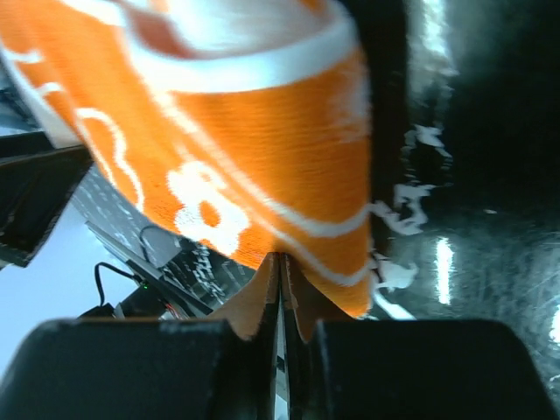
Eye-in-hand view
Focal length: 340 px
depth from camera for the spot at (262, 219) Answer: 118 millimeters
From the camera's point of view, is the spot at (192, 221) or the spot at (53, 178) farther away? Answer: The spot at (53, 178)
What is the range offset of the spot at (282, 228) behind the spot at (524, 194)? Answer: 36 millimeters
Of the two, the spot at (413, 289) and the spot at (25, 184), which one is farther back? Answer: The spot at (25, 184)
Between the spot at (524, 194) and the spot at (282, 228), how far is it? Answer: 65 millimeters
Now find how far the spot at (192, 221) is from the spot at (262, 219). Answer: 60 millimeters
